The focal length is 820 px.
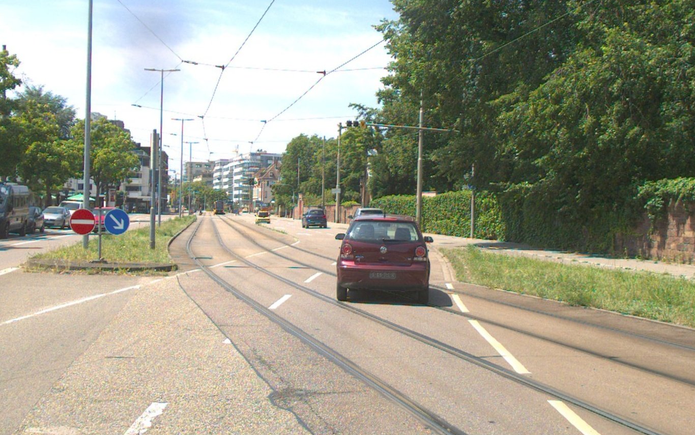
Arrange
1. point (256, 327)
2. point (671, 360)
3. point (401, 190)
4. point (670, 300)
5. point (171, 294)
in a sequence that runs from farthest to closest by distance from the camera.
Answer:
1. point (401, 190)
2. point (171, 294)
3. point (670, 300)
4. point (256, 327)
5. point (671, 360)

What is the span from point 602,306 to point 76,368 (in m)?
8.90

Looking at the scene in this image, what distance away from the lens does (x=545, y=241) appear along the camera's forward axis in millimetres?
34739

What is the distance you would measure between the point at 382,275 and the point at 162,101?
141ft

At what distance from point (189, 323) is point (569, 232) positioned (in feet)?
81.1

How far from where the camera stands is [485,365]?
8.45 m

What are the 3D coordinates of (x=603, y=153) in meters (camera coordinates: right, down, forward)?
(8.78, -2.09, 28.81)

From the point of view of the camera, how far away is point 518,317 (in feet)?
40.9

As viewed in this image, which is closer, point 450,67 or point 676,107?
point 676,107

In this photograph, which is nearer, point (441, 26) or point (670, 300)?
point (670, 300)

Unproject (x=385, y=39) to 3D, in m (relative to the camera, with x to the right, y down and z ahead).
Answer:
(1.78, -7.88, 38.21)

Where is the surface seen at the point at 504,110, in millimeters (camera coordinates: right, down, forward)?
(6189, -4007, 32711)

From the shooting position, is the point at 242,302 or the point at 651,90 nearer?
the point at 242,302

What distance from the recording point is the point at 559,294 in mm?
14931

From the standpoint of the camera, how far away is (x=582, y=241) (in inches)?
1246

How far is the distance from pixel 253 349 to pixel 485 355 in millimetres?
2524

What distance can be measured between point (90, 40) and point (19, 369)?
54.0ft

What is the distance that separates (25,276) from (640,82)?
20.1 meters

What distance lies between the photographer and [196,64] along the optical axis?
932 inches

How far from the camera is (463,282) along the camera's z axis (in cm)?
1813

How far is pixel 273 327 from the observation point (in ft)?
34.6

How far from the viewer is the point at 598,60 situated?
28.0 metres

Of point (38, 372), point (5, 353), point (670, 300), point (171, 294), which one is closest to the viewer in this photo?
point (38, 372)
